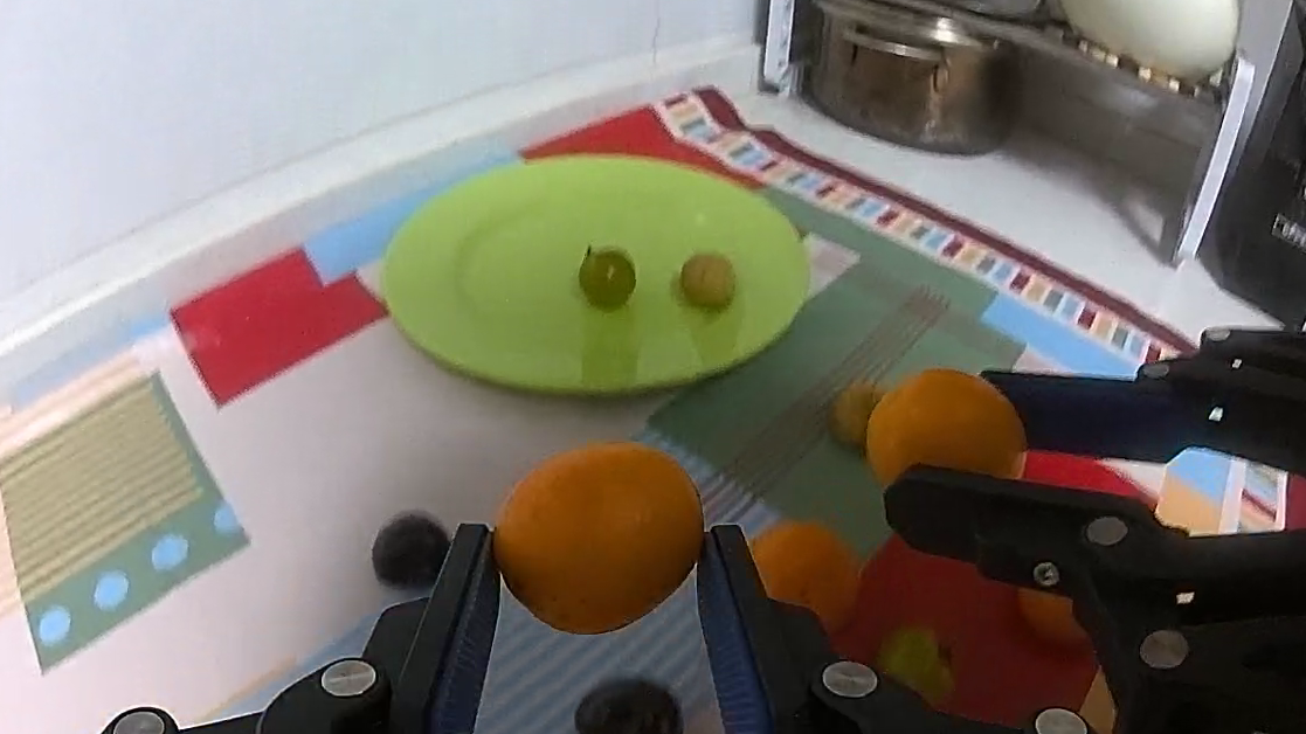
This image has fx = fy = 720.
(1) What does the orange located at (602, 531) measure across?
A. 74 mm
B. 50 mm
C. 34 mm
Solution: C
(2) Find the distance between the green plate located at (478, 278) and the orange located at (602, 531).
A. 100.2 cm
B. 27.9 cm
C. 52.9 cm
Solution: B
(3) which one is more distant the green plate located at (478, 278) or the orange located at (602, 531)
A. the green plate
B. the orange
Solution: A
